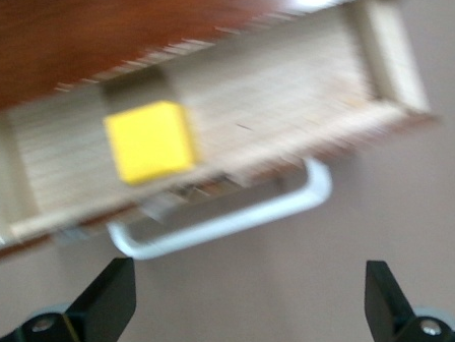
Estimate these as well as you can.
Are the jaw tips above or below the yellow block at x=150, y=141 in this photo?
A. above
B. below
B
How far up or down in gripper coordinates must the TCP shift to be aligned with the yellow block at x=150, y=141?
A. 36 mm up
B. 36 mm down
A
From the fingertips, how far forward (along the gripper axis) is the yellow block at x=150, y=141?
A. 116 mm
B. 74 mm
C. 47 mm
A
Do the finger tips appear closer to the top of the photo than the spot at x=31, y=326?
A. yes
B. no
A
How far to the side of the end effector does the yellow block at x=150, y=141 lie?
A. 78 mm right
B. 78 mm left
B
